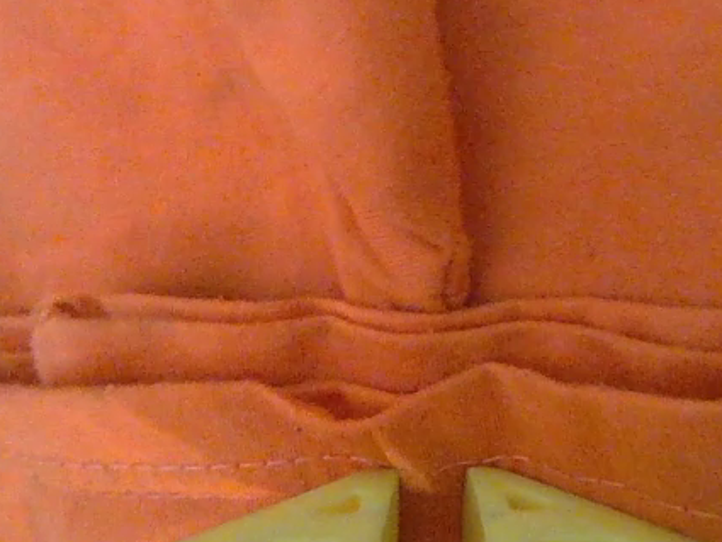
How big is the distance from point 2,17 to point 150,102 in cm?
3.3

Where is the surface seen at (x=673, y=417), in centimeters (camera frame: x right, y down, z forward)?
(3.6, 1.7, 7.4)

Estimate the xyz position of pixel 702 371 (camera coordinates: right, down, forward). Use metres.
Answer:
(0.041, 0.012, 0.076)

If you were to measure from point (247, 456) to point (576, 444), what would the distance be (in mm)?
49

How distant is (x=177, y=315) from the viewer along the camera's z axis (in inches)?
4.51

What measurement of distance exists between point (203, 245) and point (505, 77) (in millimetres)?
57

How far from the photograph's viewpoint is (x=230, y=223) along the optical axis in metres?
0.112

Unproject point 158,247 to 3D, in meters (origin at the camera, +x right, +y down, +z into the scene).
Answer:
(-0.034, -0.004, 0.118)

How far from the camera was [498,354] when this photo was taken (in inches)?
3.46

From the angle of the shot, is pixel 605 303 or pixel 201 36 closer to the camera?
pixel 605 303

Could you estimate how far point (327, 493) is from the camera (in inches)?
3.29

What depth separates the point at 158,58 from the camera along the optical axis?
0.114 m

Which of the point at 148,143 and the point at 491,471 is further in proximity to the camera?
the point at 148,143

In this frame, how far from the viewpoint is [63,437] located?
11.7 cm

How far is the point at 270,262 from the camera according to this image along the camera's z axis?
11.0cm

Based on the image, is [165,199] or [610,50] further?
[165,199]

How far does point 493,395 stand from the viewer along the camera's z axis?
8.7 cm

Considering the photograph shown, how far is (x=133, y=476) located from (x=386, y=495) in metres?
0.050

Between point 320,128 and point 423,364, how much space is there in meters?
0.036

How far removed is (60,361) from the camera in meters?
0.119
